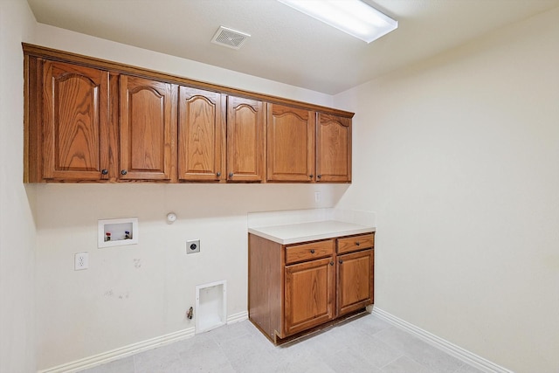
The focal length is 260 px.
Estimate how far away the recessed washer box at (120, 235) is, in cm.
204.9
